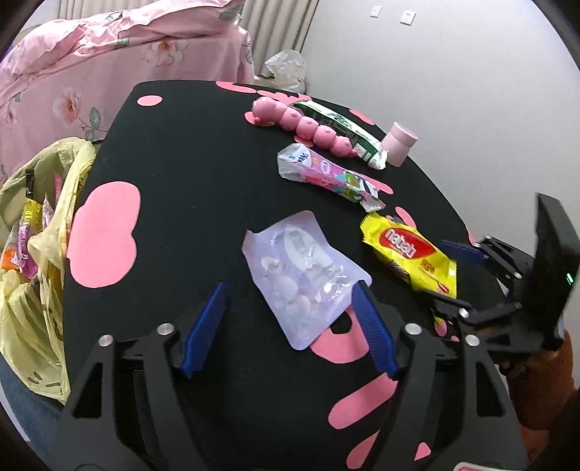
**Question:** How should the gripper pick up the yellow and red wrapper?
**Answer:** Pinch it gently by a raised edge or fold, since it is light and flexible.

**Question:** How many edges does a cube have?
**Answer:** A cube has twelve edges.

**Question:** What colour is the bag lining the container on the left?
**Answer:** Pale yellow

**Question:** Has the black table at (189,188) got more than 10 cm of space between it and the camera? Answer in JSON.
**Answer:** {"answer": true}

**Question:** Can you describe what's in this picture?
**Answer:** Robot grippers reach over a black table with pink spots, where several wrappers, a knobbly pink object and a small pink cup-like item lie near a lined container of wrappers.

